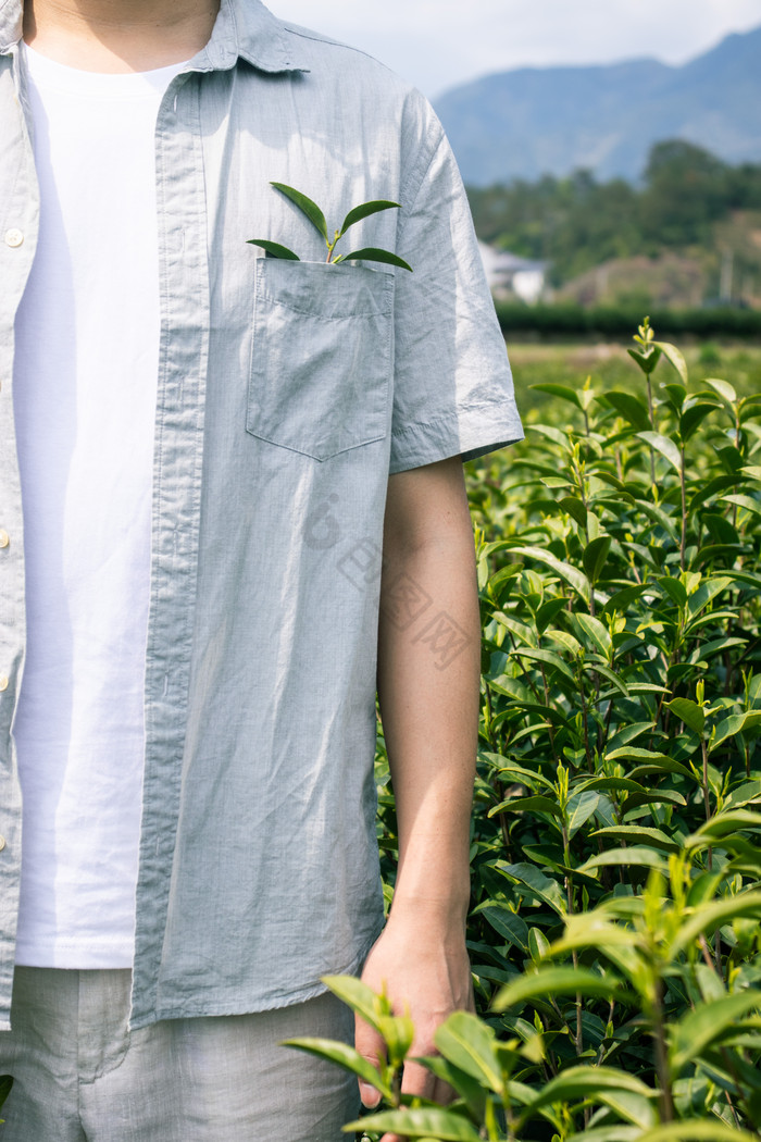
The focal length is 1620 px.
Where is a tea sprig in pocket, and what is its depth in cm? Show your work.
Location: (337, 234)
Edge pixels: (249, 237), (411, 267)
Size in the image = √((411 - 249)² + (267 - 237)²) = 165 px
Actual size ≈ 11.6 cm
Depth = focal length × actual size / size in the image = 1620 × 11.6 / 165 = 113.9 cm
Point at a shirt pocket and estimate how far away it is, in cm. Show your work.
Location: (321, 357)
Edge pixels: (316, 459), (323, 263)
Size in the image = √((323 - 316)² + (459 - 263)²) = 196 px
Actual size ≈ 14.1 cm
Depth = focal length × actual size / size in the image = 1620 × 14.1 / 196 = 116.5 cm
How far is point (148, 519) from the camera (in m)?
1.124
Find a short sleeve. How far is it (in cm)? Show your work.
Location: (447, 326)
Edge pixels: (431, 114), (454, 454)
Size in the image = √((454 - 431)² + (454 - 114)²) = 341 px
Actual size ≈ 25.4 cm
Depth = focal length × actual size / size in the image = 1620 × 25.4 / 341 = 120.7 cm
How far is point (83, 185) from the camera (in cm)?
113.9
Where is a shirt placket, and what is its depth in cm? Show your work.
Location: (174, 511)
Edge pixels: (146, 1012), (187, 73)
Size in the image = √((187 - 146)² + (1012 - 73)²) = 940 px
Actual size ≈ 64.7 cm
Depth = focal length × actual size / size in the image = 1620 × 64.7 / 940 = 111.5 cm
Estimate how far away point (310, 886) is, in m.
1.153
